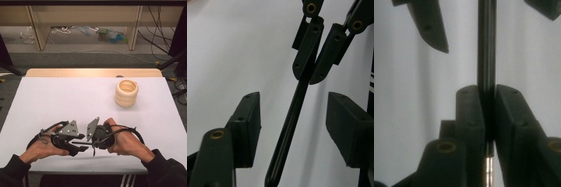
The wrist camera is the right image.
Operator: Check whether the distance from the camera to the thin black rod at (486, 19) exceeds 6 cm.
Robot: yes
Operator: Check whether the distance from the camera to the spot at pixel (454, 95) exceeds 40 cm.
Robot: no
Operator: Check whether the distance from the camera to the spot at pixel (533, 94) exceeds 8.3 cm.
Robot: yes
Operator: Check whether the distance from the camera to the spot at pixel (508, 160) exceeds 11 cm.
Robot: no
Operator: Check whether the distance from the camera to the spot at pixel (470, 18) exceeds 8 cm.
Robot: yes
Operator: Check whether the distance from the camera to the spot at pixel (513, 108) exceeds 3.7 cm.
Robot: yes
